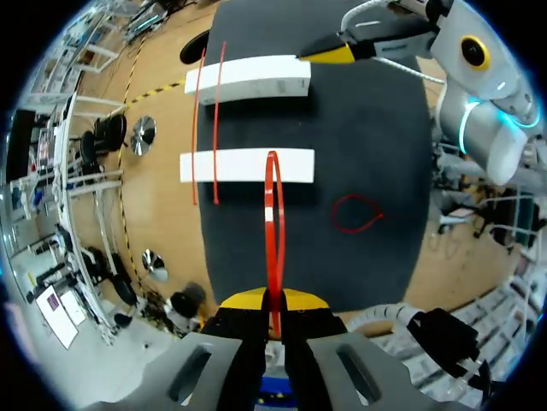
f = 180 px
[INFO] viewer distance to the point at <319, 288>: 50.8 centimetres
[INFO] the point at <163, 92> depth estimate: 110.5 centimetres
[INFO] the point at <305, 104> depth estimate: 39.5 centimetres
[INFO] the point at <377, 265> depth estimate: 47.3 centimetres
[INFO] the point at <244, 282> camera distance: 52.3 centimetres
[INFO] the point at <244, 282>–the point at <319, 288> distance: 22.9 centimetres
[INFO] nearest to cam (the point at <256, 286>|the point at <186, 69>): The point at <256, 286>
